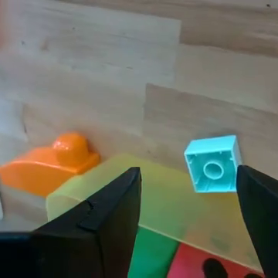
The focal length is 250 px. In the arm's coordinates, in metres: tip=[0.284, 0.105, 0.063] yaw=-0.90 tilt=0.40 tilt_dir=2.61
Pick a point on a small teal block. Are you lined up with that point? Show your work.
Small teal block: pixel (211, 164)
Going straight down, the gripper lands at: (226, 118)
Error right in the image ≈ -0.003 m
Error up in the image ≈ -0.025 m
Image right, in the arm's axes = (cos(yaw), sin(yaw)) = (cos(-0.90), sin(-0.90)) = (0.622, -0.783)
Image up, in the arm's axes = (-sin(yaw), cos(yaw)) = (0.783, 0.622)
Move = error right * image right + error up * image up = -0.003 * (0.622, -0.783) + (-0.025) * (0.783, 0.622) = (-0.021, -0.013) m
Goal = tip + move = (0.284, 0.105) + (-0.021, -0.013) = (0.263, 0.092) m
Length of the move = sqrt((-0.021)^2 + (-0.013)^2) = 0.025 m
Lined up (within 0.02 m)? 0.025 >= 0.02, so no
